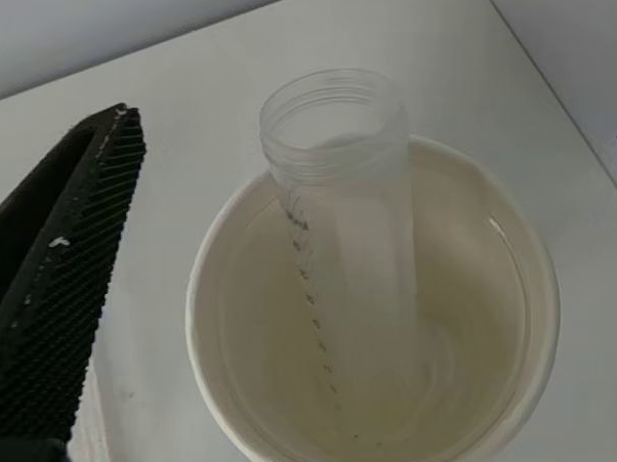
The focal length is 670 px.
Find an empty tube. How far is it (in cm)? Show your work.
Pixel: (343, 220)
Edge pixels: (297, 270), (412, 241)
Apparent span = sqrt((412 - 297)^2 + (270 - 241)^2) = 119 px
Physical span: about 2.7 cm
Depth = focal length * physical span / apparent span = 670 * 2.7 / 119 = 15.2 cm
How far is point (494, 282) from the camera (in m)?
0.14
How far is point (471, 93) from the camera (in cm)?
27.1
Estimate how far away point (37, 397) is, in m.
0.08
